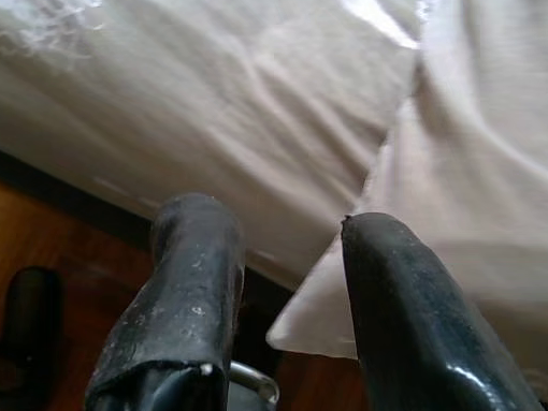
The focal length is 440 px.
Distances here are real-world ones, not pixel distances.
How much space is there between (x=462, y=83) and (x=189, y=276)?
16.7 cm

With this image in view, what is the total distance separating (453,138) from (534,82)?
0.125 feet

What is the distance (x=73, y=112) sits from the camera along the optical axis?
27.6cm

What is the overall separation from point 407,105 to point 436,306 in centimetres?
16.2

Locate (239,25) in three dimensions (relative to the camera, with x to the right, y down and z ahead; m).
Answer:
(-0.022, -0.109, 0.258)

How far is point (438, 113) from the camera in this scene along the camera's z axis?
0.189 meters

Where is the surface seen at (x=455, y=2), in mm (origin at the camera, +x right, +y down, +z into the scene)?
(88, -99, 209)

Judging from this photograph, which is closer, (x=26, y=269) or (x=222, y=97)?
(x=222, y=97)

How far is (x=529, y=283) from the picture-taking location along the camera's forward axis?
0.171m

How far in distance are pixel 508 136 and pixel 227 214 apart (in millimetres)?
135

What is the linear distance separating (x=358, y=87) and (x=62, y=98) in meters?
0.186

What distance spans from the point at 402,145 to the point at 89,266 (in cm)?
58.5

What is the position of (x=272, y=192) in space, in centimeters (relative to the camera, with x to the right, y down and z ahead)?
(-0.2, -0.8, 26.0)

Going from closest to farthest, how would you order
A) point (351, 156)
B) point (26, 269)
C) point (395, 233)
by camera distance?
point (395, 233), point (351, 156), point (26, 269)

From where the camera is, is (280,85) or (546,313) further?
(280,85)

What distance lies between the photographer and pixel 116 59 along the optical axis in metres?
0.254

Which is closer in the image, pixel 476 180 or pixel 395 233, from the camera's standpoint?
pixel 395 233

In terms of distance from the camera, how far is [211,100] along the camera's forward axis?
0.844 feet

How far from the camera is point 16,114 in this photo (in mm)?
292

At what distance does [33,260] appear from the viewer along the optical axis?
2.131ft

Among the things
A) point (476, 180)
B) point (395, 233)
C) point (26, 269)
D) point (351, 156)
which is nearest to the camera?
point (395, 233)

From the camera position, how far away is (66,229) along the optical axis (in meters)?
0.659

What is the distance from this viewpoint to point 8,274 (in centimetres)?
64.4
